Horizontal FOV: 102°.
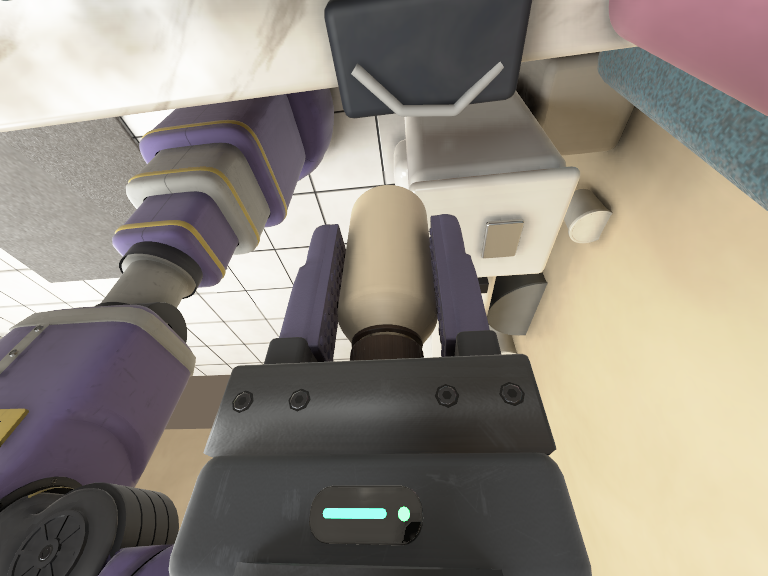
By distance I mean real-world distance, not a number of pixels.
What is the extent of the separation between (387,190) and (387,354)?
7.4cm

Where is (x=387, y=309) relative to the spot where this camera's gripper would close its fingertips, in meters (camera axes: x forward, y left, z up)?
(-0.031, 0.000, -0.028)

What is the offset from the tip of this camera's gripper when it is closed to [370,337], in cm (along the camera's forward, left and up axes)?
(-3.3, 0.5, -3.7)

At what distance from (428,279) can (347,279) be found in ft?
0.09

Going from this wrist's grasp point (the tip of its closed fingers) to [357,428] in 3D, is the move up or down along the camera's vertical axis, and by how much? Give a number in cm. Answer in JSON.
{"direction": "down", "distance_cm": 5.0}

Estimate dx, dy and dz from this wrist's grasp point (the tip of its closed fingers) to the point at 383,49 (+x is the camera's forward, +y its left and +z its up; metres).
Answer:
(0.079, 0.001, 0.136)

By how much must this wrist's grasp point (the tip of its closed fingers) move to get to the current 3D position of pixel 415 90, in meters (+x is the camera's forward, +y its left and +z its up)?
(0.097, -0.022, 0.121)

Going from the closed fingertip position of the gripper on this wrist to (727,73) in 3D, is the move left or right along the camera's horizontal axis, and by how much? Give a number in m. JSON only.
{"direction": "right", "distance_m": 0.147}

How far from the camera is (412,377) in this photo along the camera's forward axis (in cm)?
6.8

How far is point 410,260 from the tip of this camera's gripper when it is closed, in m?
0.03

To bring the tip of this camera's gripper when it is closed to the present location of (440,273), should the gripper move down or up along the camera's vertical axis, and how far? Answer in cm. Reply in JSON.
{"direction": "down", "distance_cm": 1.7}

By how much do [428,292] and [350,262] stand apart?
0.101 feet

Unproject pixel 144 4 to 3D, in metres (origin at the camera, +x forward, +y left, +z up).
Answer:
(0.211, 0.161, 0.191)

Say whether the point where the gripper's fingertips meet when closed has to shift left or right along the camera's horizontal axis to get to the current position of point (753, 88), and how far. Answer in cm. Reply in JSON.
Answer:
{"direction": "right", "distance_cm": 14.7}

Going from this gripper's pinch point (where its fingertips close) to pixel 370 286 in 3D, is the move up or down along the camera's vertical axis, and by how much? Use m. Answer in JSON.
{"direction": "down", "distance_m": 0.021}

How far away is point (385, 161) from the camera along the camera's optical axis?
1218mm

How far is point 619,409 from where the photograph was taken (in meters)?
0.77

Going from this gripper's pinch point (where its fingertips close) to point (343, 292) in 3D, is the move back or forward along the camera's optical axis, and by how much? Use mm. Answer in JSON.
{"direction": "back", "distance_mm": 20}

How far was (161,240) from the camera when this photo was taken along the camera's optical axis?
0.53 meters

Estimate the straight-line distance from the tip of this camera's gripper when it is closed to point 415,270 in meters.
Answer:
0.03
